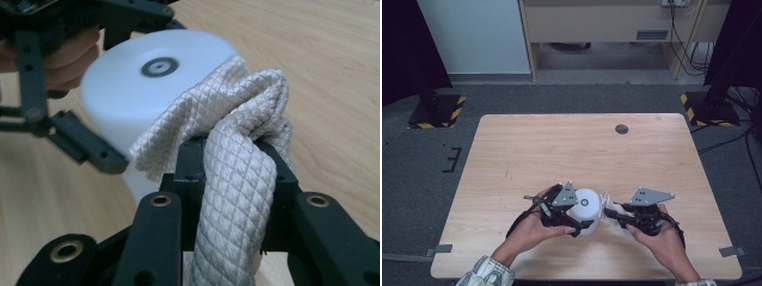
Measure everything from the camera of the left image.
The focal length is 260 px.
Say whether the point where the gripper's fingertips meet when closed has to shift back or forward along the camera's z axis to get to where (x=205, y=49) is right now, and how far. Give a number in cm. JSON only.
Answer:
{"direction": "forward", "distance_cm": 1.9}

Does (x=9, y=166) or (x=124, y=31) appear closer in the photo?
(x=124, y=31)

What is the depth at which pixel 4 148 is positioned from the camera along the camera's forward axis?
11.67 inches

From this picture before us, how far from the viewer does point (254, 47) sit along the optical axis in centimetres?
36.6

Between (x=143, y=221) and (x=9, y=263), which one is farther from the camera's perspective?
(x=9, y=263)

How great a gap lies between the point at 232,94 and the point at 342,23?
393 mm

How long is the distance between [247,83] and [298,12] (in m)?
0.418

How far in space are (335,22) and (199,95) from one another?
0.404 meters

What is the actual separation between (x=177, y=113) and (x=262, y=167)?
0.035 m

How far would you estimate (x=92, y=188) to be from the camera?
0.778ft

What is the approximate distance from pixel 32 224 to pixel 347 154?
10.85 inches

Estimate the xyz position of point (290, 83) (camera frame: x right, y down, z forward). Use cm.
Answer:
(11.8, -6.9, 29.6)

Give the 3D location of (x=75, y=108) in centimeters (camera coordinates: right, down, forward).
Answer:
(-14.2, -4.2, 32.8)

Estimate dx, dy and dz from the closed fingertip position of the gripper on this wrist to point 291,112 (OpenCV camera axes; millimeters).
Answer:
(92, -38, 152)

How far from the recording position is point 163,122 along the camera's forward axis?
0.091 m

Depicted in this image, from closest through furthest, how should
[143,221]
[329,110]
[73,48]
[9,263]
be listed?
[143,221] < [73,48] < [9,263] < [329,110]

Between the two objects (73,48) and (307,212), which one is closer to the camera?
(307,212)

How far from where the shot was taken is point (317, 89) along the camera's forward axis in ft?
0.926

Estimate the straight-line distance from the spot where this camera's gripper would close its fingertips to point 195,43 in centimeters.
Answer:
6.6

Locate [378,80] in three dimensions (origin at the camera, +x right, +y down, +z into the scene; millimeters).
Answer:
(212, -70, 278)

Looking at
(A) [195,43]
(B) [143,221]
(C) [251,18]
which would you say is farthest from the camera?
(C) [251,18]

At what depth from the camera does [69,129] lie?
131 mm

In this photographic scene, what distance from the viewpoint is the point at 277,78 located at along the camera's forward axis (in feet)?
0.305

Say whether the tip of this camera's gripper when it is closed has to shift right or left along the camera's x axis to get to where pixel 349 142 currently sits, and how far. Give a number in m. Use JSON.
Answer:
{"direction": "right", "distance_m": 0.131}

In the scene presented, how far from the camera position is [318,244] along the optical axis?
2.15 inches

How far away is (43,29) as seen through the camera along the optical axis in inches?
5.95

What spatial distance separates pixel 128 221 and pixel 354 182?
0.600 ft
